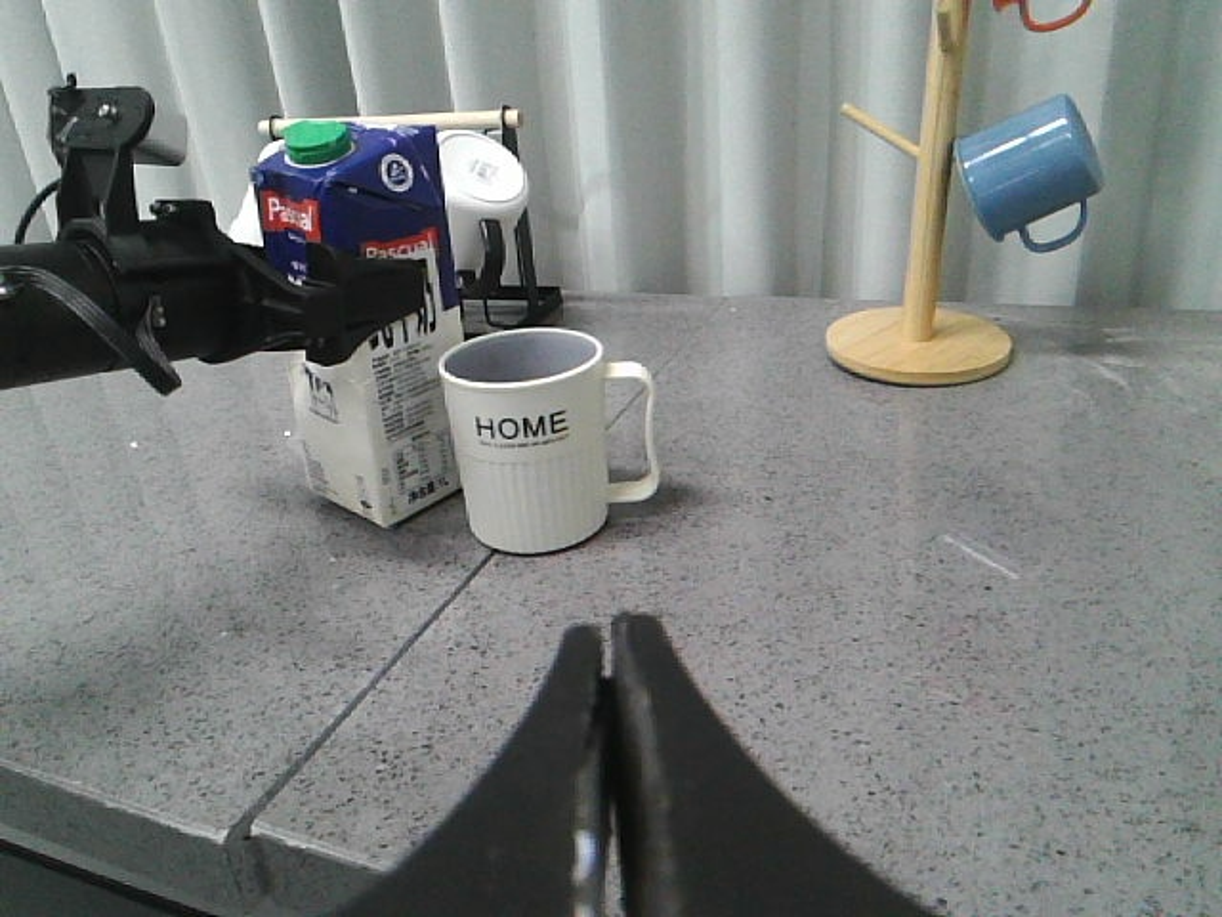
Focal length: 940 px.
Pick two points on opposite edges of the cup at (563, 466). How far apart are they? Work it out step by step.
Physical span ≈ 11.6 cm
Edge pixels: (536, 329), (578, 543)
Apparent span = √((578 - 536)² + (543 - 329)²) = 218 px
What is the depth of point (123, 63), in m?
1.009
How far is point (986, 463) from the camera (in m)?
0.531
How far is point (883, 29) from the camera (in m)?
0.729
